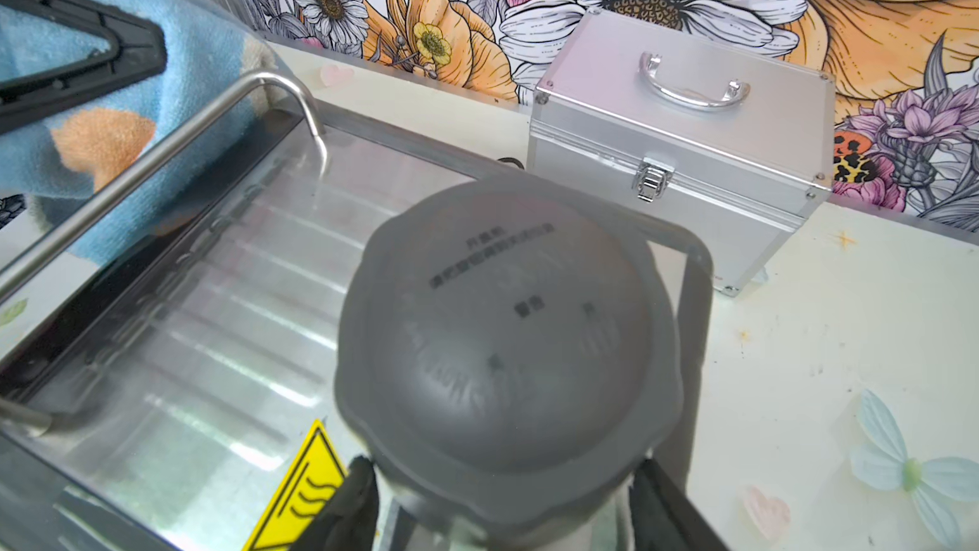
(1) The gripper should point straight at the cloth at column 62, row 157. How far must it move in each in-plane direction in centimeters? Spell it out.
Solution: seventeen centimetres to the left / four centimetres up
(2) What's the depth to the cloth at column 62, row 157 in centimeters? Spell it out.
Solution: sixteen centimetres
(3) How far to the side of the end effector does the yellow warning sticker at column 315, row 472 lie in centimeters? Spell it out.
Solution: five centimetres to the left
